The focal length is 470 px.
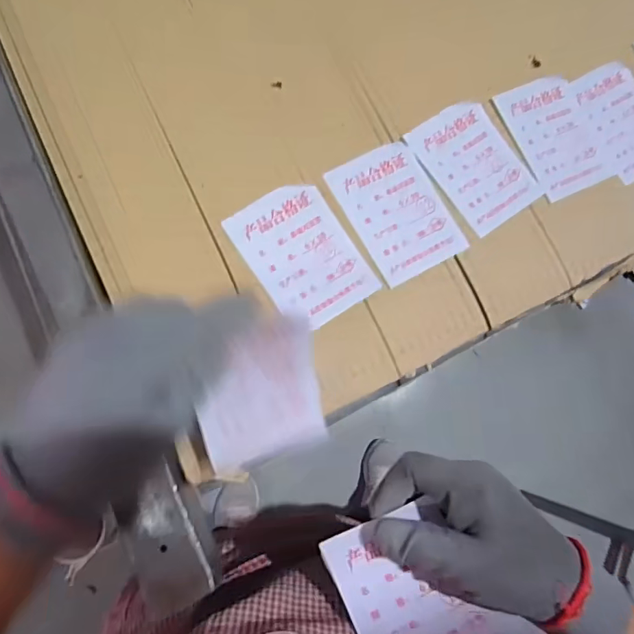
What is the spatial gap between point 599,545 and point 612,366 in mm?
575

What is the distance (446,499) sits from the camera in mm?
264

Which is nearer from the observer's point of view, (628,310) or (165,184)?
(165,184)

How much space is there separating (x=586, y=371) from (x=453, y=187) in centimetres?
128.7

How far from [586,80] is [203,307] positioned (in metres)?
0.41

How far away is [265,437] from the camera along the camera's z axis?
302 millimetres

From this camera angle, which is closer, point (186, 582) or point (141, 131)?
point (186, 582)

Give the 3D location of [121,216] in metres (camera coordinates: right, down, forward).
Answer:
(-0.141, -0.072, 0.340)

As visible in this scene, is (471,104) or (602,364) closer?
(471,104)

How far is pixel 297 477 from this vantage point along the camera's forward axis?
117.7cm

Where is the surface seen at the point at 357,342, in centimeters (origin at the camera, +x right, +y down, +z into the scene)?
(2.9, 1.8, 34.3)

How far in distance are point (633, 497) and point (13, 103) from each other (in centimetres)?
168.7

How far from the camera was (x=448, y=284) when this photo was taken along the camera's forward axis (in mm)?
364

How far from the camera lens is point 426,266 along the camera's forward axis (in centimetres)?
36.4

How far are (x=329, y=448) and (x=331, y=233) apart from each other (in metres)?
0.92

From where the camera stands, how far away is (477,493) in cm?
26.0

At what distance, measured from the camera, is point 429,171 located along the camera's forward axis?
380mm

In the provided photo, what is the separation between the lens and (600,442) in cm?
143.8

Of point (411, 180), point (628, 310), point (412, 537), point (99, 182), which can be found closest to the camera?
point (412, 537)

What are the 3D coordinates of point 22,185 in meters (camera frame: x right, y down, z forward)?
(-0.199, -0.089, 0.319)

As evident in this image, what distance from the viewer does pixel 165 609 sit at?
27.2 cm

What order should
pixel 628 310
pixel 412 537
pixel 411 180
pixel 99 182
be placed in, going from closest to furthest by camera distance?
pixel 412 537 → pixel 99 182 → pixel 411 180 → pixel 628 310

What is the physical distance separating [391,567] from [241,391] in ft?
0.46
